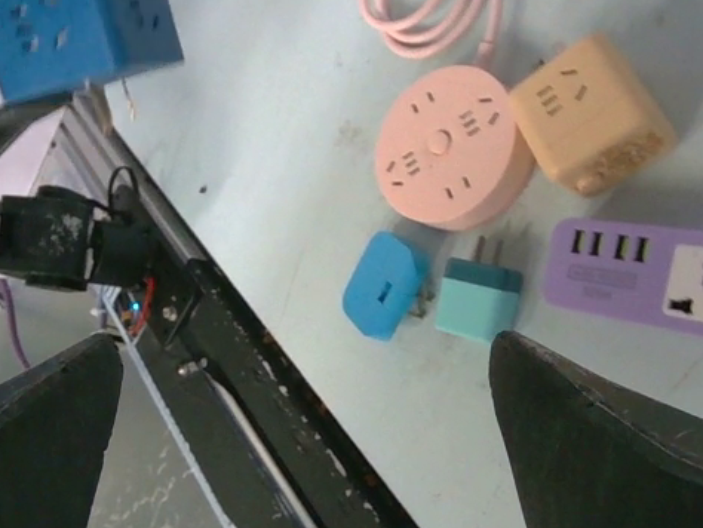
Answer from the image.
If a divider is placed between the dark blue cube socket adapter seen at <393, 266> and the tan cube adapter seen at <589, 117>, on which side of it in the image does the tan cube adapter seen at <589, 117> end up, right or left?
Answer:
right
Someone meant to say 'the right one' of the dark blue cube socket adapter seen at <393, 266> and the tan cube adapter seen at <589, 117>, as the camera sees them, but said 'the left one' by mistake. Which did they intend, the tan cube adapter seen at <589, 117> or the dark blue cube socket adapter seen at <393, 266>?
Answer:
the tan cube adapter
